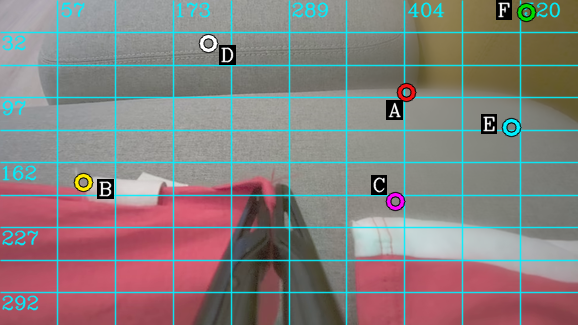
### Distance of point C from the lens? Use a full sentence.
The range from the camera to point C is 7.7 in.

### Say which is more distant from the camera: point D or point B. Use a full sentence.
Out of point D and point B, the one further from the camera is point D.

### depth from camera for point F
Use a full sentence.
Looking through the camera, point F is about 11.4 in away.

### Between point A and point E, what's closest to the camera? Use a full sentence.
In the depth comparison of point A and point E, the closer one is point E.

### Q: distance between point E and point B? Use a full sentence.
The straight-line distance between point E and point B is 13.5 in.

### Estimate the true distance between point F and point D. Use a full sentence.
The distance separating point F and point D is roughly 13.2 in.

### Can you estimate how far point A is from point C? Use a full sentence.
Between point C and point A, the distance is 5.6 in.

